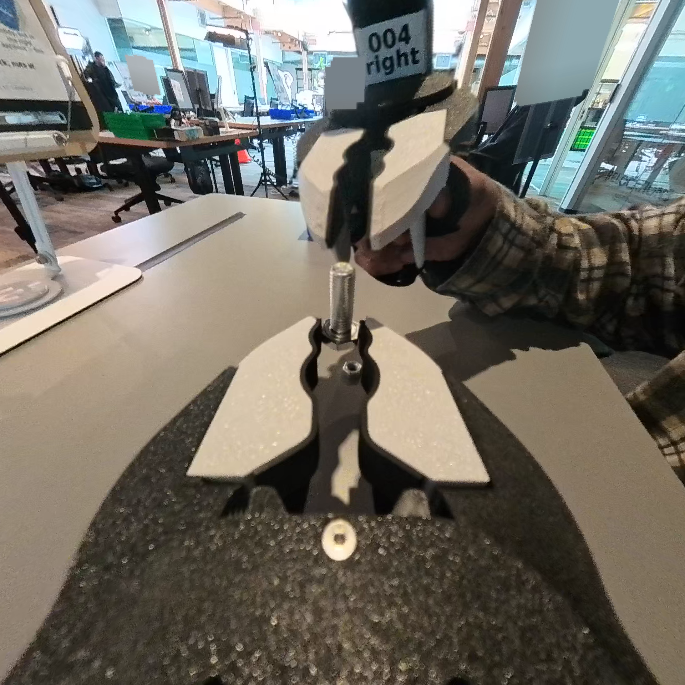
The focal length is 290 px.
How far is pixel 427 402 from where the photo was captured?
0.08 meters

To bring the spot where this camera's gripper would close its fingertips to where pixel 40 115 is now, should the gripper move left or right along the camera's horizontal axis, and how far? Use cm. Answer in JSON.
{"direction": "left", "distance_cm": 31.2}

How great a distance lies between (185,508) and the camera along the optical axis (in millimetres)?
57

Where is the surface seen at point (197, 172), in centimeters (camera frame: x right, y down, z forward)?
(-145.0, -170.0, 288.0)

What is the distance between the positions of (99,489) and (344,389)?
7.13 inches

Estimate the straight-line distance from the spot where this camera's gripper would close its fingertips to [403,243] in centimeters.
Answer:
9.2

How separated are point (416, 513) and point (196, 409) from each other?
61 mm

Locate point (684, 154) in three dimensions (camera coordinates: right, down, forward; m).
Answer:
(3.070, -1.684, 2.577)

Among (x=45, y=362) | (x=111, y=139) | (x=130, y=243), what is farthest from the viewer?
(x=111, y=139)

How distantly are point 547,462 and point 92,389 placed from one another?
0.37 m

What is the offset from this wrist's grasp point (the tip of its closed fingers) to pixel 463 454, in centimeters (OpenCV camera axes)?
(3.0, 3.7, -7.5)

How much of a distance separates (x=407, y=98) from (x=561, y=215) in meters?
0.21

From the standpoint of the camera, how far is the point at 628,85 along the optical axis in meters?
2.73

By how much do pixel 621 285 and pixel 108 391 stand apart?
0.47 metres

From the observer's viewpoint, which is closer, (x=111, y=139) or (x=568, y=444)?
(x=568, y=444)

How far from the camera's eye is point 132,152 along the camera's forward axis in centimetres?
193.4

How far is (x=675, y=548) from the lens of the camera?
0.563 feet

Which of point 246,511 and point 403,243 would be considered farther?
point 403,243

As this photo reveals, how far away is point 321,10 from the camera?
4865 mm

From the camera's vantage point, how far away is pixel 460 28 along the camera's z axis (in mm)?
4718

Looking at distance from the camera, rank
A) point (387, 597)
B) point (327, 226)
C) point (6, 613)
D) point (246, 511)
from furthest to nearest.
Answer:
point (6, 613) > point (327, 226) > point (246, 511) > point (387, 597)

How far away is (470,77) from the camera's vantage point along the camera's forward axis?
4.46m

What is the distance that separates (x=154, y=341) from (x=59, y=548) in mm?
185

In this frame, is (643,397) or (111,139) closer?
(643,397)

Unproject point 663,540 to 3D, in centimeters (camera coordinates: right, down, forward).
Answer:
(19.5, 12.0, 17.4)

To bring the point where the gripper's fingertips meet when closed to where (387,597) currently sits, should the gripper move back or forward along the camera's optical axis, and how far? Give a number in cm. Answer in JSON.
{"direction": "back", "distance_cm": 10.0}

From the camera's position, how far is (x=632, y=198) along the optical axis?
9.557ft
